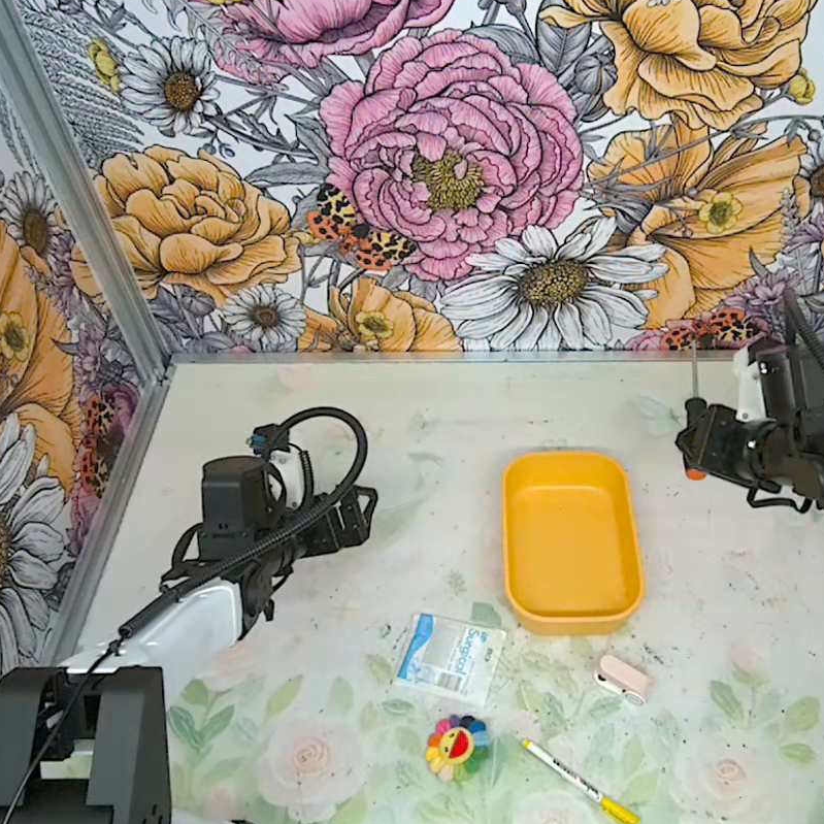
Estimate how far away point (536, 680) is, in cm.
90.8
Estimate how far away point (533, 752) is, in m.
0.849
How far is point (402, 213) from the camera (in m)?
1.085
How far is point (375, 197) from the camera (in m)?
1.065
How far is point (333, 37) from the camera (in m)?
0.908
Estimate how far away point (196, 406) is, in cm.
117.9
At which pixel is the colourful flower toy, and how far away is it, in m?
(457, 747), 0.840 m
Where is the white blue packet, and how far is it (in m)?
(450, 658), 0.914 m
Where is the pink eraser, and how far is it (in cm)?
(627, 680), 87.8 cm
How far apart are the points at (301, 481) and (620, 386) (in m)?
0.598
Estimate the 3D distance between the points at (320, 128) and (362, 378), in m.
0.383
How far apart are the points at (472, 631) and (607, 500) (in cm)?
26.2
